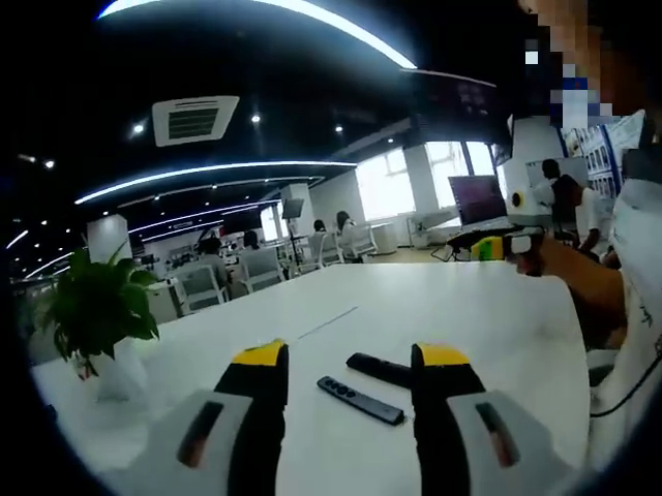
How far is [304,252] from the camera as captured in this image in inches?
164.27

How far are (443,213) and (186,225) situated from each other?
6.769m

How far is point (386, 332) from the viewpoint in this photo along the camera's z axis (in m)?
0.440

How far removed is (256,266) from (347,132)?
320.8cm

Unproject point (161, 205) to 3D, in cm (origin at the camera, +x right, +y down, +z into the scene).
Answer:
(-507.4, -127.1, 432.5)

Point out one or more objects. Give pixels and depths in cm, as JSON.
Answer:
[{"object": "wide white counter", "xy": [465, 320], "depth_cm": 38.9}, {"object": "slimmer laser pointer", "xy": [359, 401], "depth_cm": 24.1}, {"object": "longer black remote", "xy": [383, 369], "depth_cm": 30.0}, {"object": "thin strip", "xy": [329, 322], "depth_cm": 54.3}]

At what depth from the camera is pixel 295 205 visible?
3733mm

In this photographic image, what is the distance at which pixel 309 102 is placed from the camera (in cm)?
266.6

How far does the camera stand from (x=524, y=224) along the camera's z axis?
0.836ft

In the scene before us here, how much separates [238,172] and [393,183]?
3.824 m

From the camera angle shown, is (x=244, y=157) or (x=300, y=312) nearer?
(x=300, y=312)

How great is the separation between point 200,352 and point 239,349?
0.131m

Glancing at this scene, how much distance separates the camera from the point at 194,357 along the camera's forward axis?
0.418 m

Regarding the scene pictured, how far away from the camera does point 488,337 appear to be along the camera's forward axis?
0.307 meters

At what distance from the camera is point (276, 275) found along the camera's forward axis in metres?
2.613

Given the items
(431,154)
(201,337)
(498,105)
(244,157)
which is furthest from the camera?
(431,154)

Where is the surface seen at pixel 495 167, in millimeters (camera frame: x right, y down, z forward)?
(1237, -684, 1384)

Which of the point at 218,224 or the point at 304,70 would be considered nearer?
the point at 304,70
